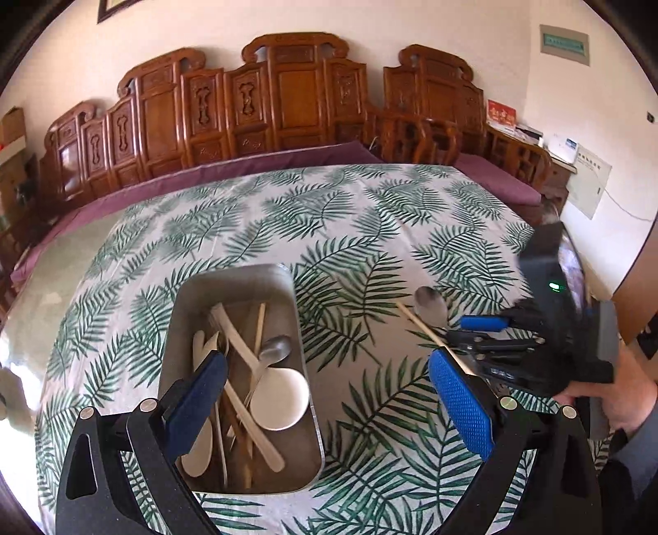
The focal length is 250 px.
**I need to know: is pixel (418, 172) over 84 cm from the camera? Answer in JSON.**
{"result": false}

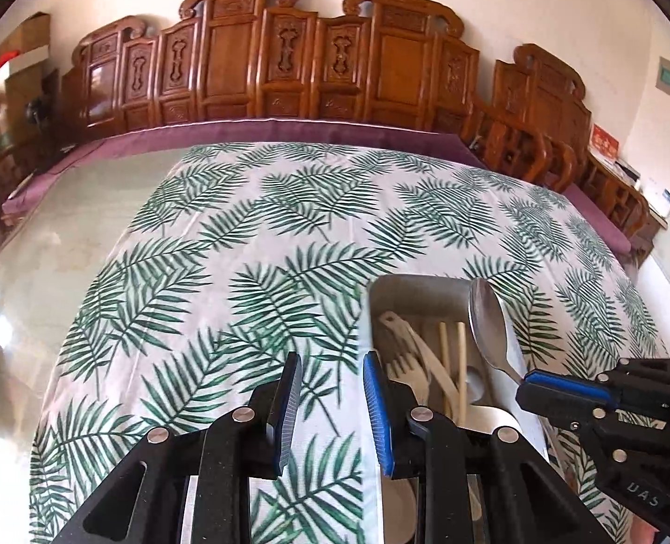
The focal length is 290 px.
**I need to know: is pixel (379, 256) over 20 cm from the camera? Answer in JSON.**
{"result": true}

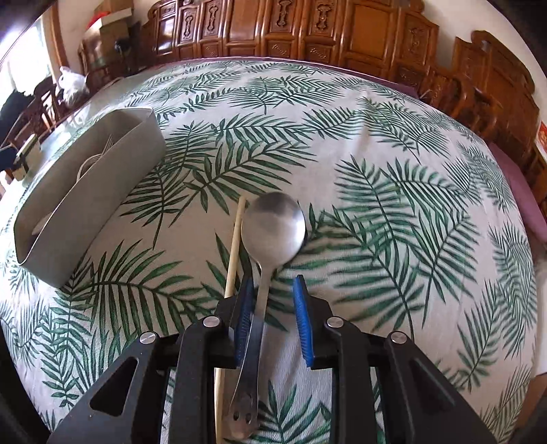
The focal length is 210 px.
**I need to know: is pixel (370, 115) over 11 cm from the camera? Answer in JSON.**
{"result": true}

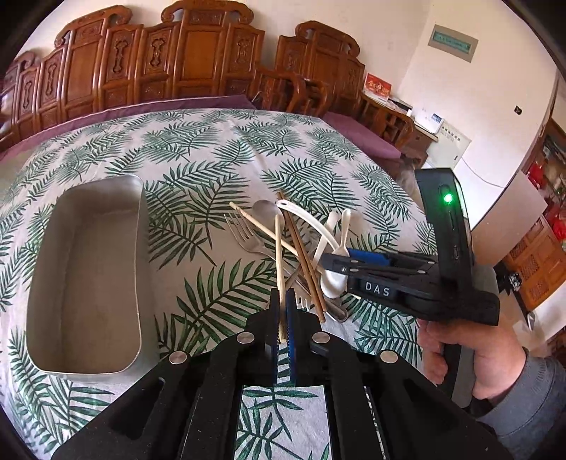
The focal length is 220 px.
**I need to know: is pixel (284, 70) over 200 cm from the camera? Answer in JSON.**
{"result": false}

